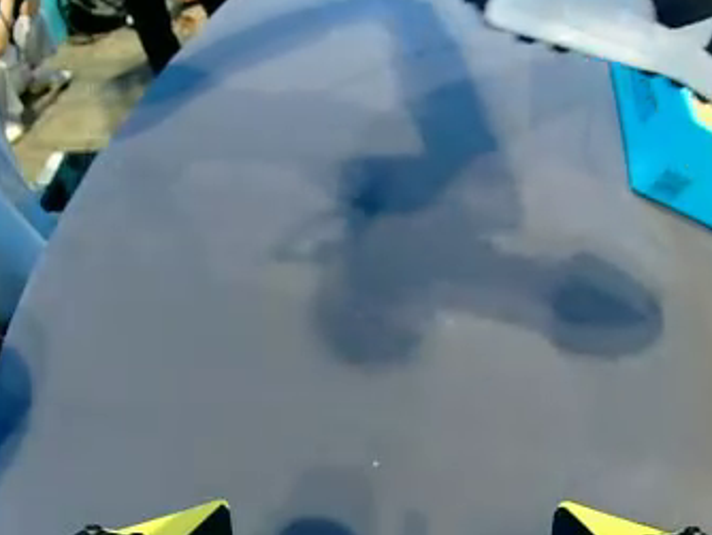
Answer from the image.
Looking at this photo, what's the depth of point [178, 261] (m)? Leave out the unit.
0.412
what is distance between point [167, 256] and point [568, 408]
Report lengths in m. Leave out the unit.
0.403
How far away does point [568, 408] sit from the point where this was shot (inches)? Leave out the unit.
14.0
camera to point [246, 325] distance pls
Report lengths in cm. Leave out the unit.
38.3
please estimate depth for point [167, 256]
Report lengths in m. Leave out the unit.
0.414
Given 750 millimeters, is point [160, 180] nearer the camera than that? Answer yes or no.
Yes
